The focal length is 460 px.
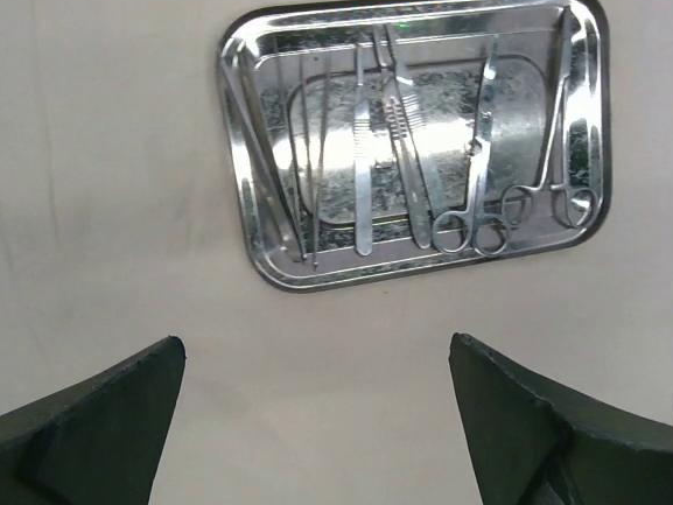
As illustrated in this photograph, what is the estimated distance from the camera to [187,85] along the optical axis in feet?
0.873

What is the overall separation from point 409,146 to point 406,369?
0.489 ft

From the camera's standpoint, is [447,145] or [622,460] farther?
[447,145]

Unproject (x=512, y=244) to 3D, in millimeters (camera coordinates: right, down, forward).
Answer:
(120, -5, 307)

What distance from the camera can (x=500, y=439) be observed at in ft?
0.337

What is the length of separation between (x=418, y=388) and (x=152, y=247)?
19.9 cm

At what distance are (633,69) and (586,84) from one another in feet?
0.127

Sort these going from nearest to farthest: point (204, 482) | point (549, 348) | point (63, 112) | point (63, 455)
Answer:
point (63, 455), point (63, 112), point (204, 482), point (549, 348)

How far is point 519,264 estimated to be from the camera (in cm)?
31.2

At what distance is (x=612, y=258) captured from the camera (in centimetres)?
32.3

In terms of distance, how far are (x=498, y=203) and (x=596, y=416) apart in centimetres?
24.0

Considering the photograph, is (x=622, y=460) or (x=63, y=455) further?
(x=63, y=455)

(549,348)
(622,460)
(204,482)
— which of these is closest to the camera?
(622,460)

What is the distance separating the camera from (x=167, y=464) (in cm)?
29.5

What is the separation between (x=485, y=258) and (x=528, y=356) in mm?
83

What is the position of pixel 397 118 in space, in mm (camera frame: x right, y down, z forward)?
(38, -83, 285)

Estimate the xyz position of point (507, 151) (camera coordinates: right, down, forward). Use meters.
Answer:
(0.113, -0.067, 0.299)

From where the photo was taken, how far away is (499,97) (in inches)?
11.57

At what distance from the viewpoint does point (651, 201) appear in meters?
0.322

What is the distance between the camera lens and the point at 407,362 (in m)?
0.310

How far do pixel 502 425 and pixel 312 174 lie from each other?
0.205 meters

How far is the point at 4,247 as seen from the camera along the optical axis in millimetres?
263

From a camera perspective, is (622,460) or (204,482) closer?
(622,460)
